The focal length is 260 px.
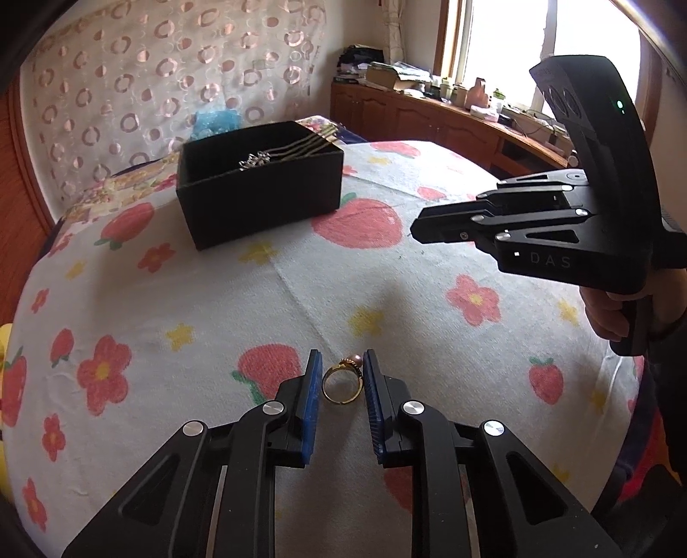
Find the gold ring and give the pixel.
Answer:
(342, 384)

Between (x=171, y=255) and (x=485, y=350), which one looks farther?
(x=171, y=255)

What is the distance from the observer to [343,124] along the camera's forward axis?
1873mm

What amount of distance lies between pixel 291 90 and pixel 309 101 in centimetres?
19.3

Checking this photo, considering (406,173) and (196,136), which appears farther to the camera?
(196,136)

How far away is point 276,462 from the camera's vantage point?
0.063 metres

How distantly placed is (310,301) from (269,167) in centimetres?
9.9

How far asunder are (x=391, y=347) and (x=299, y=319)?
56 mm

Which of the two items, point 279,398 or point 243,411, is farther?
point 243,411

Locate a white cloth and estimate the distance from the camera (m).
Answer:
(215, 309), 0.152 m

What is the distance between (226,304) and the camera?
155 mm

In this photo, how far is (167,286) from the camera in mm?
161

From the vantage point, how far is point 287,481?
95 mm

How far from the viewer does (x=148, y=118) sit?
1156 mm

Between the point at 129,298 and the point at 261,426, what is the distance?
16.4 centimetres

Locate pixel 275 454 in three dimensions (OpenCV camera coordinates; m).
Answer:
(-0.019, 0.045, 0.062)

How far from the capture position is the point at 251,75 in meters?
1.370

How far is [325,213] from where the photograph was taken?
0.224 m

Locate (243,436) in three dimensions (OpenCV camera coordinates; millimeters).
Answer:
(-27, 40, 61)
